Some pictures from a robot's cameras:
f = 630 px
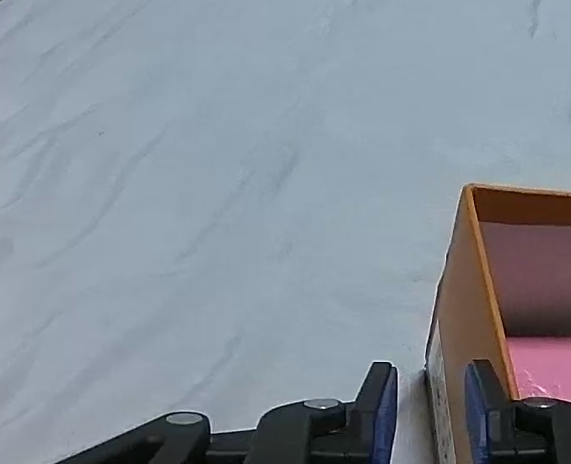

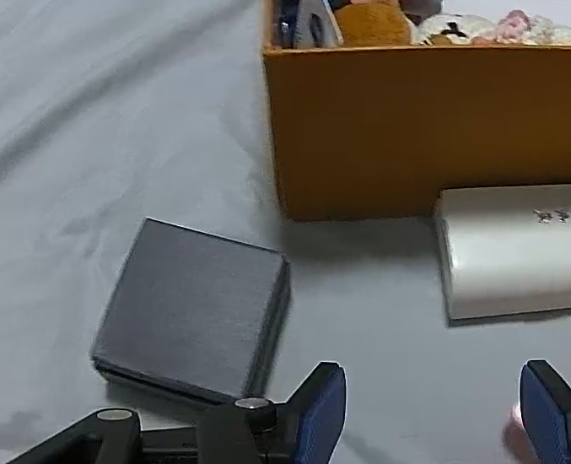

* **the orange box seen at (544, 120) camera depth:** 9.9 inches
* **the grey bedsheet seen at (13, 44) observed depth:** 15.6 inches
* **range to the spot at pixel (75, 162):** 13.3 inches
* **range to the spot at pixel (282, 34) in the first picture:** 21.5 inches
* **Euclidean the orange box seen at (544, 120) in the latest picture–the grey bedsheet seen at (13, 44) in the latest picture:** 13.6 inches
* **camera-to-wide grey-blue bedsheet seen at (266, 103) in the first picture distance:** 17.9 inches
